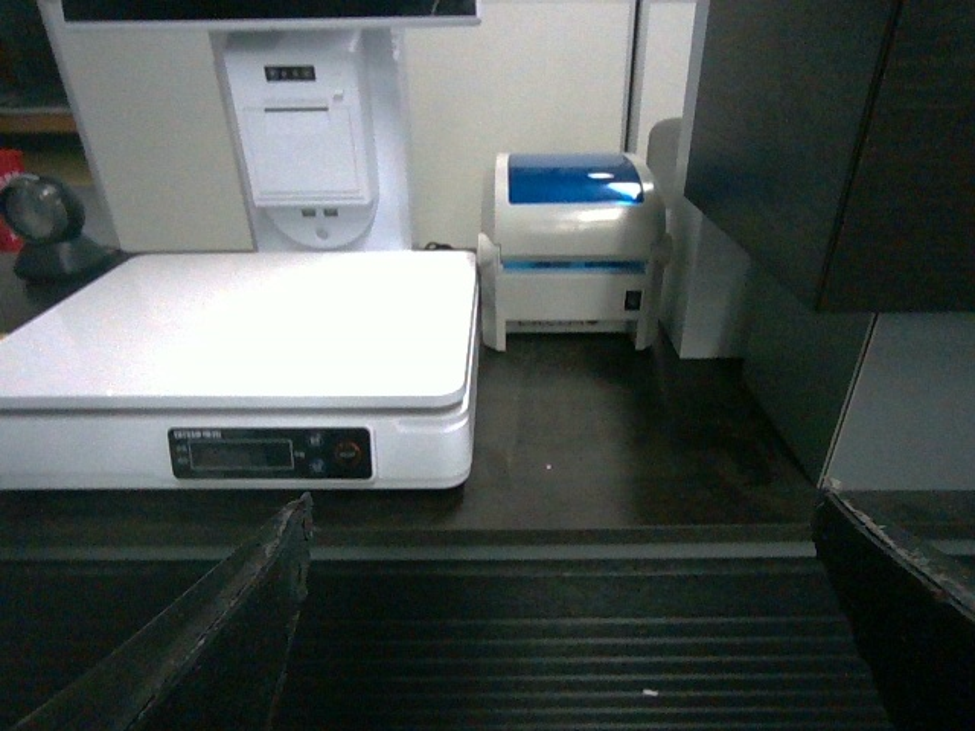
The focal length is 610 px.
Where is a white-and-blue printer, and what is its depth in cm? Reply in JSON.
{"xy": [572, 245], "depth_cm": 56.9}
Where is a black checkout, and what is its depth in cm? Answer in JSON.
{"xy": [610, 428], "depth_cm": 50.8}
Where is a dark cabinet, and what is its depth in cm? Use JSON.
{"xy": [808, 153], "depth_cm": 31.1}
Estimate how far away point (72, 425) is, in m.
0.388
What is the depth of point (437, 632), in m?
0.430
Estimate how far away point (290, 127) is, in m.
0.598
